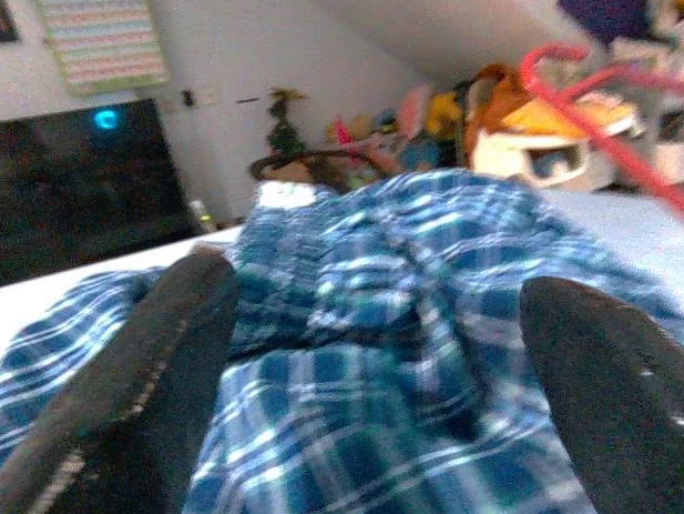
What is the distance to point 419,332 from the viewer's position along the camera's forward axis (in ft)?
0.60

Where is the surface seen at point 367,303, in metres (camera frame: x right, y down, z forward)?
(0.011, 0.021, 0.200)

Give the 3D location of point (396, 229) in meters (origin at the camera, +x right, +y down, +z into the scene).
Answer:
(0.029, -0.015, 0.239)

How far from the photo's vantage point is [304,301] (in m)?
0.21

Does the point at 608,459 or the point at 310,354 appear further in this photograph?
the point at 310,354

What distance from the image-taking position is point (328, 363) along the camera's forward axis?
6.63 inches

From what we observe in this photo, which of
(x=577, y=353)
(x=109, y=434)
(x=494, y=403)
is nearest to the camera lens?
(x=109, y=434)

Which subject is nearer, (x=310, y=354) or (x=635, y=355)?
(x=635, y=355)

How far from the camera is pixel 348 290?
209 millimetres

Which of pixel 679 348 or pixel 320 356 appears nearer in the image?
pixel 679 348

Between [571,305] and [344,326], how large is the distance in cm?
12.3

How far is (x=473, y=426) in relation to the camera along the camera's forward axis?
150mm

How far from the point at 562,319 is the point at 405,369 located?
9.2cm

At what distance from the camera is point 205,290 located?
3.25 inches

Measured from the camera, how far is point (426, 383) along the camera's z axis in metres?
0.16

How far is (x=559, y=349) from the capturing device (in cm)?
8.6

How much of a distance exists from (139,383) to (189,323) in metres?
0.01

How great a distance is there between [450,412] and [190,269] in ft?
0.36

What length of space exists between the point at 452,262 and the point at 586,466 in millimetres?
147

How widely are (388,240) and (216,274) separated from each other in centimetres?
15.2

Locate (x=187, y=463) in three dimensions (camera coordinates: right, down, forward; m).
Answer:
(-0.024, 0.033, 0.072)

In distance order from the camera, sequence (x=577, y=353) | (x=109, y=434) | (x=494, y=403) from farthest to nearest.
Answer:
(x=494, y=403), (x=577, y=353), (x=109, y=434)

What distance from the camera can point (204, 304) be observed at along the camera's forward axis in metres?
0.08
